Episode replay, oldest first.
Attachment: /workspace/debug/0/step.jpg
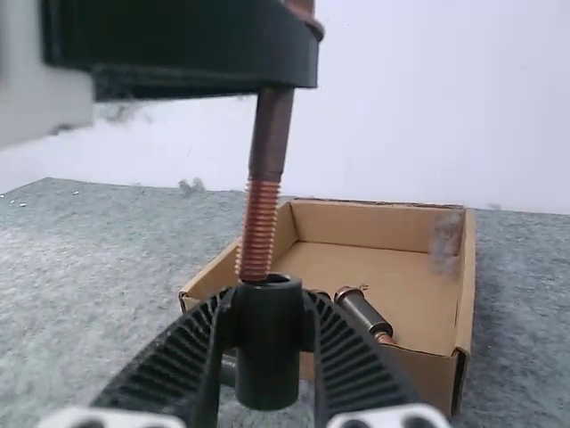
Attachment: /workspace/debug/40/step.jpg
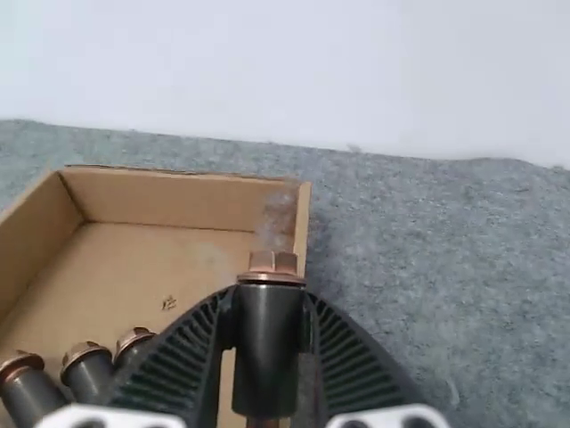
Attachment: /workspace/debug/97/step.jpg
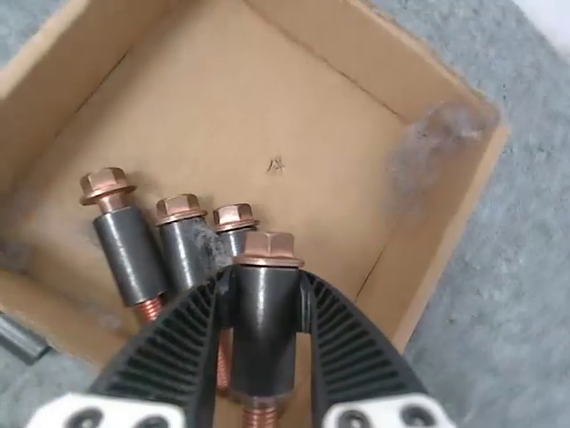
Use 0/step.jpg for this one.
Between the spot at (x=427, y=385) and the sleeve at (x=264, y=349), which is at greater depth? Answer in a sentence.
Between the sleeve at (x=264, y=349) and the spot at (x=427, y=385), the one that lies farther from the camera is the spot at (x=427, y=385).
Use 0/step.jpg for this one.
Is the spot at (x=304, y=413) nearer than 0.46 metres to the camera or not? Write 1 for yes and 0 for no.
1
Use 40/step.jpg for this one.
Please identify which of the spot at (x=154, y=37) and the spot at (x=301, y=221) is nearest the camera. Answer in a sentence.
Looking at the spot at (x=154, y=37) and the spot at (x=301, y=221), what sits nearer the lens is the spot at (x=301, y=221).
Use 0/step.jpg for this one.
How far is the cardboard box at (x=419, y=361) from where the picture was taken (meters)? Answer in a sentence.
From where the picture was taken, the cardboard box at (x=419, y=361) is about 0.168 metres away.
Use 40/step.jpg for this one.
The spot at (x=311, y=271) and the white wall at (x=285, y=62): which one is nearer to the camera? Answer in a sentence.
Of the spot at (x=311, y=271) and the white wall at (x=285, y=62), the lower depth value goes to the spot at (x=311, y=271).
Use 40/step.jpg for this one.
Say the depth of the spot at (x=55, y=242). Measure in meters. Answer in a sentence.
The spot at (x=55, y=242) has a depth from the camera of 0.224 metres.
